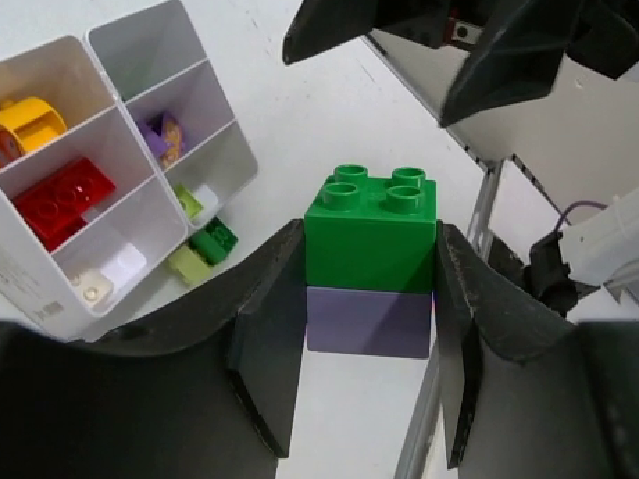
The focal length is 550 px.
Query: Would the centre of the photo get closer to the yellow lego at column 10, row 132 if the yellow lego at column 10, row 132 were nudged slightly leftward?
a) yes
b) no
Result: b)
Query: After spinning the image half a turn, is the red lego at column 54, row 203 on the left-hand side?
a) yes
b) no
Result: b)
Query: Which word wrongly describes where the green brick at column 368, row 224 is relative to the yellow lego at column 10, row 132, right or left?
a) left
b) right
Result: a)
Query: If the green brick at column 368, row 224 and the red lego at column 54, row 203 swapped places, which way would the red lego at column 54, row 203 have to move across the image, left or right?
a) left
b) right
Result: b)
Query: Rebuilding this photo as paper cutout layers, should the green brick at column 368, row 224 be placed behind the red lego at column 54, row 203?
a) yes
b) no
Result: b)
